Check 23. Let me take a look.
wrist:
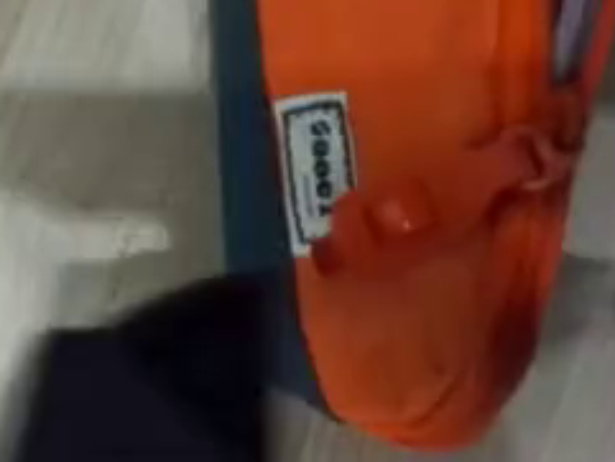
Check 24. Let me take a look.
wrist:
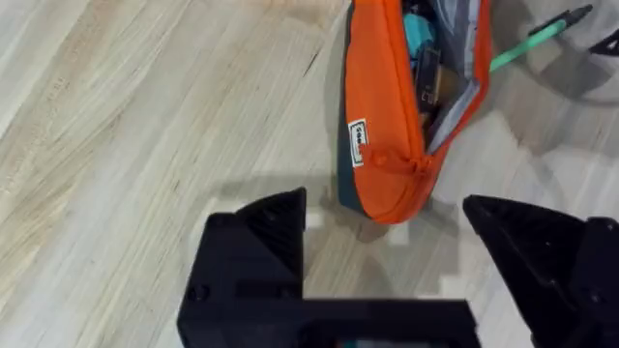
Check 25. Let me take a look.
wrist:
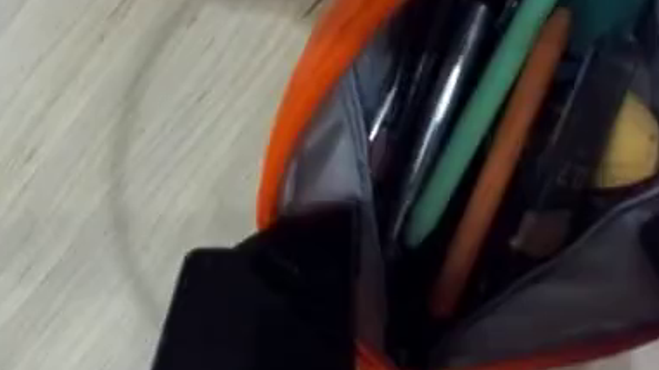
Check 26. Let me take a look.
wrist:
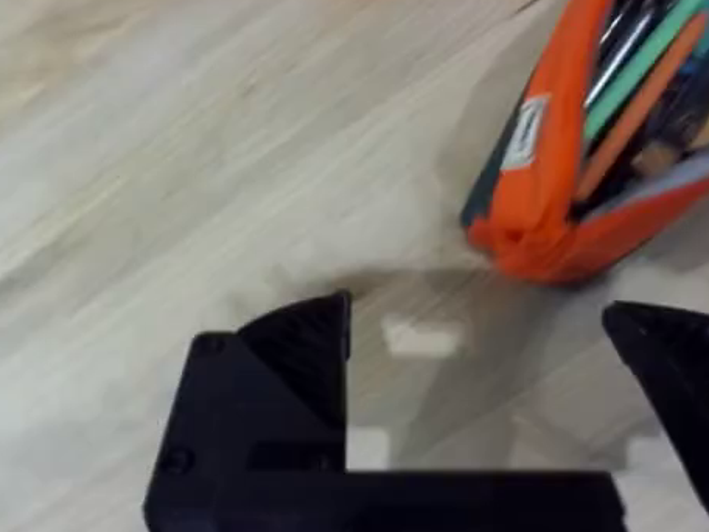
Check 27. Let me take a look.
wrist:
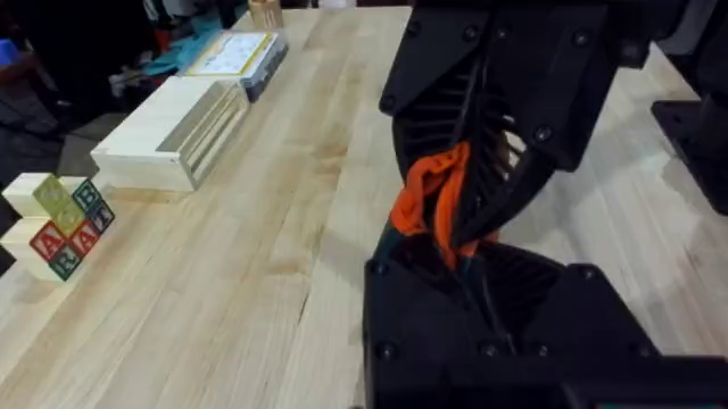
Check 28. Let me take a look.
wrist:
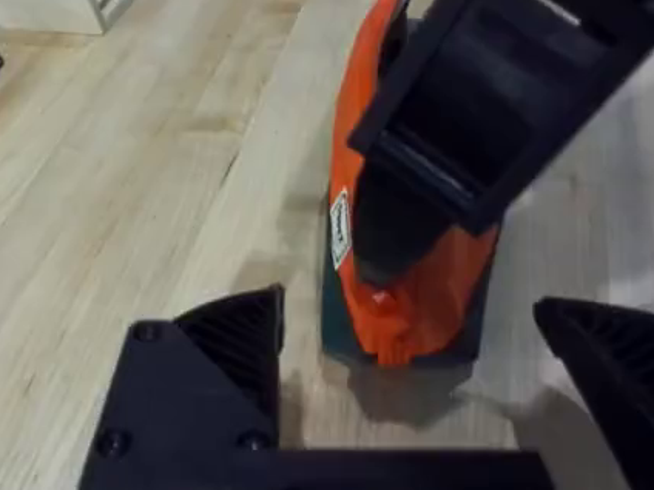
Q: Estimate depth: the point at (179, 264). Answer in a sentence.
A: I'd estimate 12.9 inches.
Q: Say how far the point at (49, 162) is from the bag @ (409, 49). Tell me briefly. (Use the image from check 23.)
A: Looks like 4.3 inches.
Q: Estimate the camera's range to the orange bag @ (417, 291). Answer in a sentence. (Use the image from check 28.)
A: That's 9.3 inches.
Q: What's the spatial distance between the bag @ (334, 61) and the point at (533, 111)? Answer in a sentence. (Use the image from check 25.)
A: The distance is about 3.1 inches.
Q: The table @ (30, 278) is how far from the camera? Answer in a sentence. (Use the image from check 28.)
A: I'd estimate 13.0 inches.
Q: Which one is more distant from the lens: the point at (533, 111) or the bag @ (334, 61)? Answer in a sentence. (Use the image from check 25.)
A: The more distant is the point at (533, 111).
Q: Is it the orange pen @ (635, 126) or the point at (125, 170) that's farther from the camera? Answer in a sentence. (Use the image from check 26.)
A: That's the point at (125, 170).
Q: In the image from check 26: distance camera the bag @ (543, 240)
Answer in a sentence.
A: That's 9.9 inches.
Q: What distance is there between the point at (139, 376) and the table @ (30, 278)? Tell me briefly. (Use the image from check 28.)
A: Looks like 9.2 inches.
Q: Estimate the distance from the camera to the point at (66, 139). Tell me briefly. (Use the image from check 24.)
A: Approximately 13.4 inches.
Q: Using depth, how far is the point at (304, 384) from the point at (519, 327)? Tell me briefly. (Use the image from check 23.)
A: 2.3 inches or so.
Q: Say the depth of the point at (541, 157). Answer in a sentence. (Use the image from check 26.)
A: It's roughly 9.9 inches from the lens.
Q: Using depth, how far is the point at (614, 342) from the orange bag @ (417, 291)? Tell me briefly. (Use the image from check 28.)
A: 3.0 inches or so.
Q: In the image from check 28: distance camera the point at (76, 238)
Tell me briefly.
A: 13.7 inches, roughly.
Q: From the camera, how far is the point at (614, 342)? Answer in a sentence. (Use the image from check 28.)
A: That's 7.1 inches.
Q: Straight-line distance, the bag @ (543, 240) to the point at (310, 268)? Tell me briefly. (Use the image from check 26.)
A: About 5.4 inches.
